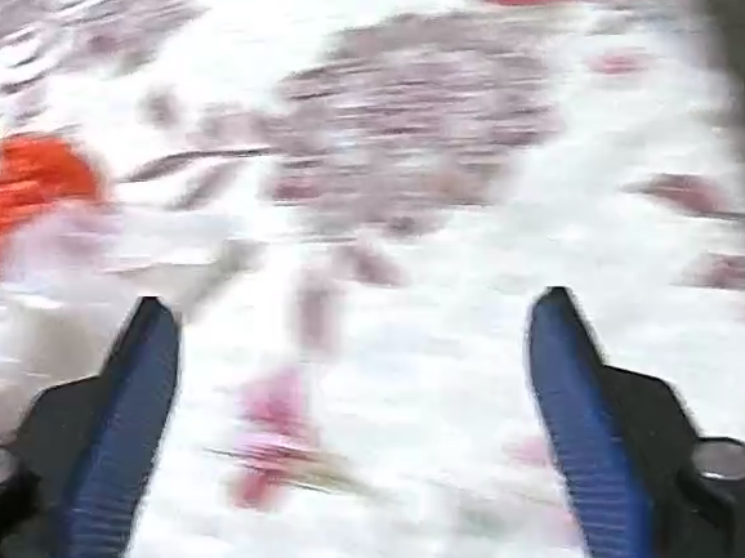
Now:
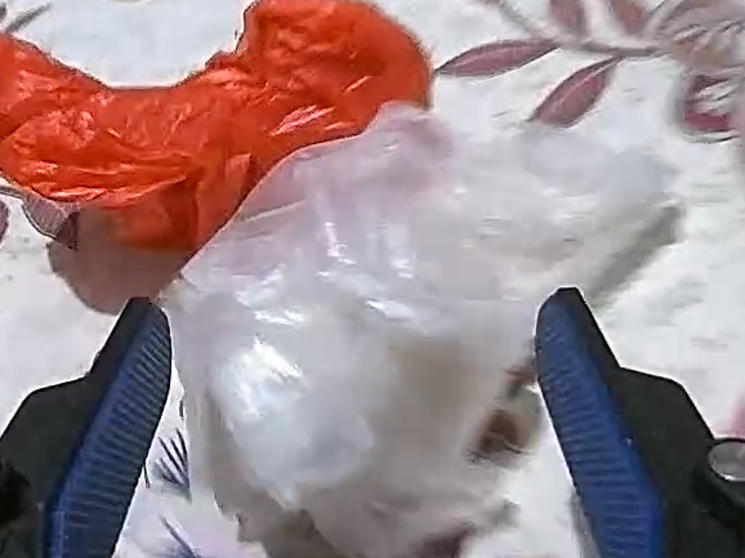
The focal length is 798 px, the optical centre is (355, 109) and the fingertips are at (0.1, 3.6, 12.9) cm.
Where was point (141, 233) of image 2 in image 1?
out of view
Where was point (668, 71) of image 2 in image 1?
[270, 162]
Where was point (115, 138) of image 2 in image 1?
out of view
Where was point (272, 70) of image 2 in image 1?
[8, 184]
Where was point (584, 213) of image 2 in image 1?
[181, 256]
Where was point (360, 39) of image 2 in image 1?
[50, 161]
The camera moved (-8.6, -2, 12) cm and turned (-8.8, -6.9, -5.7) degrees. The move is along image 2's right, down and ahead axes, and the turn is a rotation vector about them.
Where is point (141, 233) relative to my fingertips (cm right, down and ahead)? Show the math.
Same point in image 1: out of view, so can't triangulate
Estimated depth ~ 20.0 cm
Right of the camera ~ -5.6 cm
Down from the camera ~ 3.2 cm
From the fingertips = (right, down, depth) - fingertips = (-5.6, 3.2, 20.0) - (0.1, 3.6, 12.9) = (-5.7, -0.4, 7.1) cm
Would closing now pinch that exact spot? no
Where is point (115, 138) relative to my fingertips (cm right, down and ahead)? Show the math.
Same point in image 1: out of view, so can't triangulate
Estimated depth ~ 19.2 cm
Right of the camera ~ -6.0 cm
Down from the camera ~ 0.7 cm
From the fingertips = (right, down, depth) - fingertips = (-6.0, 0.7, 19.2) - (0.1, 3.6, 12.9) = (-6.1, -2.9, 6.3) cm
Would closing now pinch that exact spot? no
